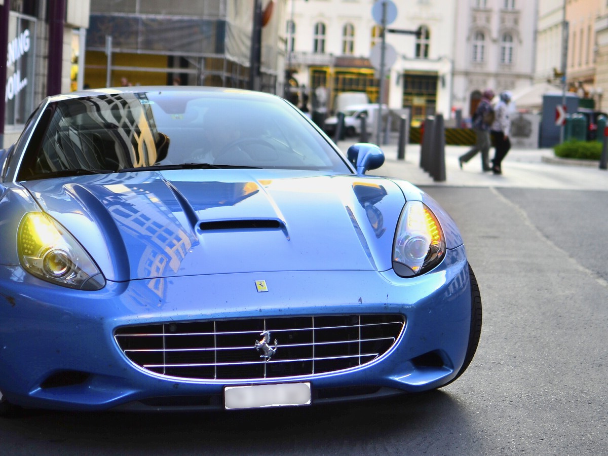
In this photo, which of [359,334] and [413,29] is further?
[413,29]

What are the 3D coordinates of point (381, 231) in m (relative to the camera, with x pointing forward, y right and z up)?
(3.66, 0.29, -0.01)

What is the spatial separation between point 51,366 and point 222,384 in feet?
1.82

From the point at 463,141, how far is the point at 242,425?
32.7 m

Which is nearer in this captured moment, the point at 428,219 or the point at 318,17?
the point at 428,219

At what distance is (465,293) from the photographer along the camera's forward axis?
361cm

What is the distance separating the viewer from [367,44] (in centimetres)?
7369

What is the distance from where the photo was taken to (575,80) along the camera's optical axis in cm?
6070

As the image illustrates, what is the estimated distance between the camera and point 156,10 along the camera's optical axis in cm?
2610

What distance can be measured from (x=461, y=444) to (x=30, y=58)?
53.4ft

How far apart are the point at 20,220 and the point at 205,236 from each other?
27.1 inches

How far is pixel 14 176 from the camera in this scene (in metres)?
4.36

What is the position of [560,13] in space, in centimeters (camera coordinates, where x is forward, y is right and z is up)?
(6560, 1718, 1437)

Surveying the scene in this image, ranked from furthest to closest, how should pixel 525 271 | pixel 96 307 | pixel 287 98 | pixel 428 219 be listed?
1. pixel 287 98
2. pixel 525 271
3. pixel 428 219
4. pixel 96 307

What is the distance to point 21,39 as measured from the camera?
17555 millimetres

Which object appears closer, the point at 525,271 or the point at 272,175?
the point at 272,175

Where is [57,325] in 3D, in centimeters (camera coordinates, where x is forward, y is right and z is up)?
(319, -79, -31)

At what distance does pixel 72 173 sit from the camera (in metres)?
4.29

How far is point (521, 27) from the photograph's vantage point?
75807 millimetres

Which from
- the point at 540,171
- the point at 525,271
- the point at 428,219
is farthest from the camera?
the point at 540,171

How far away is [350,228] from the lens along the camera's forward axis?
12.0 feet

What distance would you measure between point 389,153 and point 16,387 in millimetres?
23747

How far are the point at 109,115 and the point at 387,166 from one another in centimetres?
1456
